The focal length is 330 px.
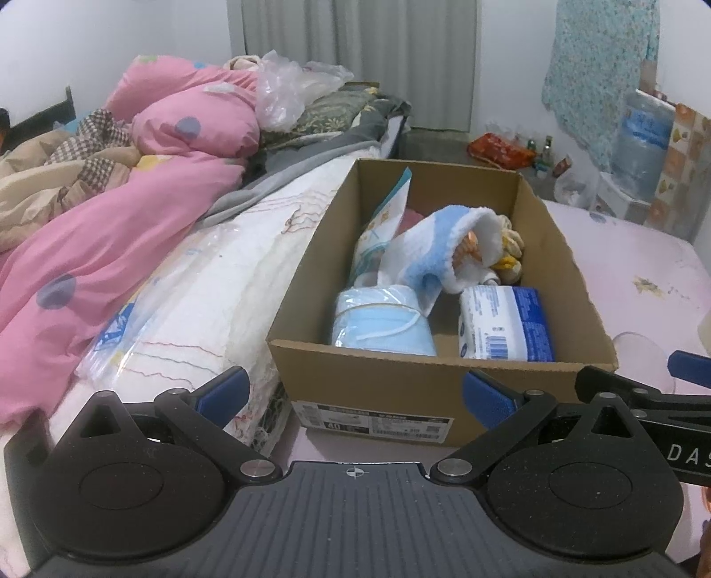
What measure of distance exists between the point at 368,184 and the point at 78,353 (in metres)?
0.39

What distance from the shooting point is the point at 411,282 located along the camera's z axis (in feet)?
1.02

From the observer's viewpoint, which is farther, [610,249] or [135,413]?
[610,249]

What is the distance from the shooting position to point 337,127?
64.5 cm

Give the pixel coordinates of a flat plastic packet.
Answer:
(385,218)

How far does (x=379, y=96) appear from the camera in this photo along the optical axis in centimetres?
100.1

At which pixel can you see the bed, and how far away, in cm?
[213,285], 27.0 cm

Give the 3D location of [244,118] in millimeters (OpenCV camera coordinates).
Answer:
(-219, -340, 559)

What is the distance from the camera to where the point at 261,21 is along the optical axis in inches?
84.15

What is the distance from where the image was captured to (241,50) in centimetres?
225.6

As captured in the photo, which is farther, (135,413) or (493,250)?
(493,250)

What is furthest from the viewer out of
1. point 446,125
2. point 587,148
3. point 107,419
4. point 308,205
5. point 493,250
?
point 446,125

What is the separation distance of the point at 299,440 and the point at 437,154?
2.19m

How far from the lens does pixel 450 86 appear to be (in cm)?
229.0

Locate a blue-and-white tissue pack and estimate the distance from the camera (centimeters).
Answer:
[507, 329], 24.9 centimeters

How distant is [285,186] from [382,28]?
8.466 feet

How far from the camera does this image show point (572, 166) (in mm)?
1704

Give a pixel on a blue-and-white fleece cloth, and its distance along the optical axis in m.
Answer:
(438,254), 0.290 m

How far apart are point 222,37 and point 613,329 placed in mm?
3112

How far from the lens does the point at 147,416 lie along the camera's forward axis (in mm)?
77

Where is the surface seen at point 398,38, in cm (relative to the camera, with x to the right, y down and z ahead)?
(33.6, -205.1, 210.2)
